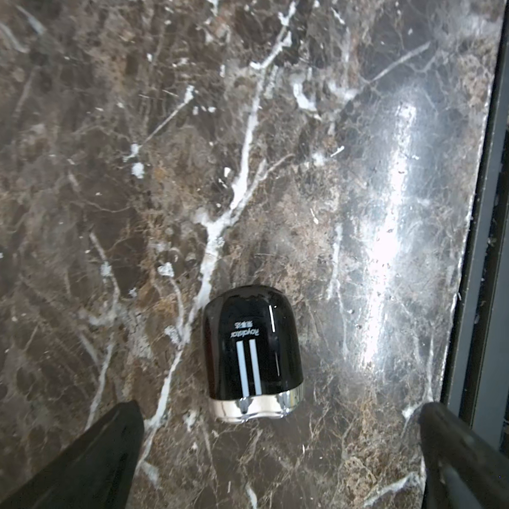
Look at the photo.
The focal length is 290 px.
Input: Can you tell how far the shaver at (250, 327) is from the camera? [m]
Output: I'd estimate 0.155 m.
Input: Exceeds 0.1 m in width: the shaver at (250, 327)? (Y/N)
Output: N
